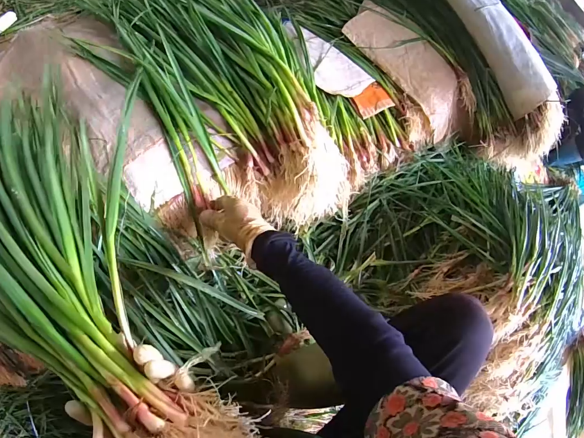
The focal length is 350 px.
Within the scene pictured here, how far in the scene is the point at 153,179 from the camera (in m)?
0.51

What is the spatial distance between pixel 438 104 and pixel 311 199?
1.669 ft

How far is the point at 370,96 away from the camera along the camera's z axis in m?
0.84

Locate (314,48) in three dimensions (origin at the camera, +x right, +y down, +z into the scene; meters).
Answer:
(0.077, -0.440, 0.829)

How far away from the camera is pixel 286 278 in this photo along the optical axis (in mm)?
423

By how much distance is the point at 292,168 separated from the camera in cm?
56.8

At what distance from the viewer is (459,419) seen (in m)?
0.20

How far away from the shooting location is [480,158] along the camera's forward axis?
0.94 metres

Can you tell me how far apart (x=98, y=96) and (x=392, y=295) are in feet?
2.37

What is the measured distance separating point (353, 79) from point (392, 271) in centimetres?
48.1

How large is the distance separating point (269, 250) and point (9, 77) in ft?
2.08

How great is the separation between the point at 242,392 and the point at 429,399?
39.1cm

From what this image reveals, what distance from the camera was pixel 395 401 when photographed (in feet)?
0.81

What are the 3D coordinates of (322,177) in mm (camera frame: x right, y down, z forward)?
(62, -81, 682)

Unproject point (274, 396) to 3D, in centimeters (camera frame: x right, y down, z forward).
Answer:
(-1.9, 30.6, 54.8)

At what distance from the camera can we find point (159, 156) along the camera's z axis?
523mm

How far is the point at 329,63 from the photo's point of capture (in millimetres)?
829
